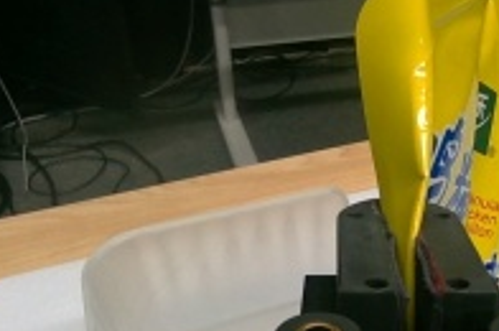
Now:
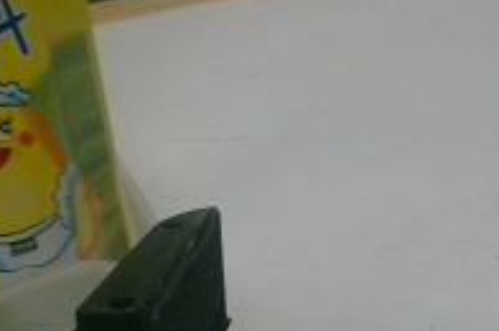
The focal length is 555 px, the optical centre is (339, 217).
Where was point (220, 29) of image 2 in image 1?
hidden
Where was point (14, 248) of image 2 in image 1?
out of view
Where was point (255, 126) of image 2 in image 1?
out of view
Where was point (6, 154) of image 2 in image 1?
out of view
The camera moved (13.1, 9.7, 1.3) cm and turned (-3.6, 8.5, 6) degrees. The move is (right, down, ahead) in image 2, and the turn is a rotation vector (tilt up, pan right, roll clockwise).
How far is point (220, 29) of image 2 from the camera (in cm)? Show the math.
In image 1: hidden, so can't triangulate
Depth by eye ~ 41.0 cm
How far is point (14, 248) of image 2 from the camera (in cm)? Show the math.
In image 1: out of view, so can't triangulate
Depth by eye ~ 15.8 cm
